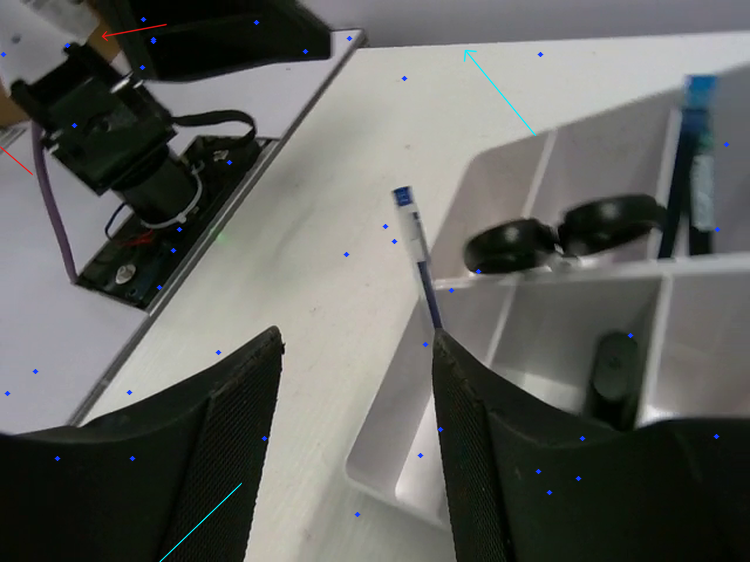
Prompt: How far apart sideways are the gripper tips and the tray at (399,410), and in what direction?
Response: Right: 18 millimeters.

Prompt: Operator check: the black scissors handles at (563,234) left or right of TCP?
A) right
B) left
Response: A

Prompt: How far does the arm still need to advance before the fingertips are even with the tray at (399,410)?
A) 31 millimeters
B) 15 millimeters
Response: B

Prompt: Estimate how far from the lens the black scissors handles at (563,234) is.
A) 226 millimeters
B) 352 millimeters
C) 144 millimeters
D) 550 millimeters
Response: C

